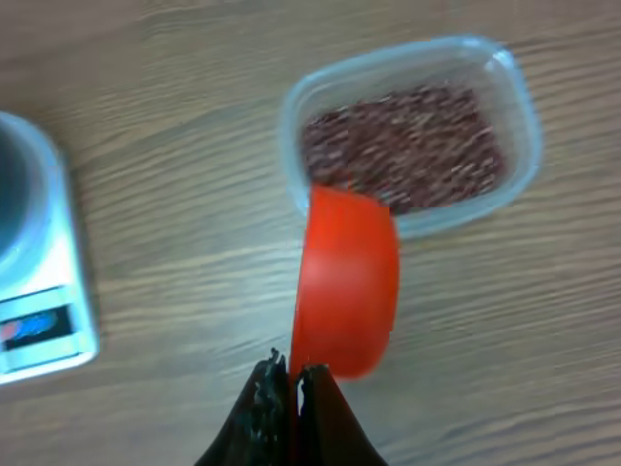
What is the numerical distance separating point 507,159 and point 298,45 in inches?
7.59

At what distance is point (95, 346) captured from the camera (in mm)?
320

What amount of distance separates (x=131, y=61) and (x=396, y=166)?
0.25 metres

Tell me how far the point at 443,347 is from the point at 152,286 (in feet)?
0.76

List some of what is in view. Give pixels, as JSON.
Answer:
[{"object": "clear tub", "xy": [514, 104]}]

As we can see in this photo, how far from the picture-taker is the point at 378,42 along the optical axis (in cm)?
34.9

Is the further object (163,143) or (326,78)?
(163,143)

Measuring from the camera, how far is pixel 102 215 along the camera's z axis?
13.53 inches

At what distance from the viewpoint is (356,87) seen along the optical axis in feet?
0.95

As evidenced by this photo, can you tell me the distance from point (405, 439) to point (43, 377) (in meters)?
0.29

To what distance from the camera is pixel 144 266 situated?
33.7 cm

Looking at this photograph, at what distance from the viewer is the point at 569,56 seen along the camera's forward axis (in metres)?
0.34

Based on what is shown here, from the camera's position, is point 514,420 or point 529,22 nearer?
point 514,420

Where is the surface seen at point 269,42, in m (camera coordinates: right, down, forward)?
(-0.035, -0.162, 0.354)

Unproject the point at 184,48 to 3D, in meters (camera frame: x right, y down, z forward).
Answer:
(-0.109, -0.159, 0.357)

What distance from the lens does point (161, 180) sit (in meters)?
0.34

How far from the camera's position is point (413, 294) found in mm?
324

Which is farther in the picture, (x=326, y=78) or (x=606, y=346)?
(x=606, y=346)
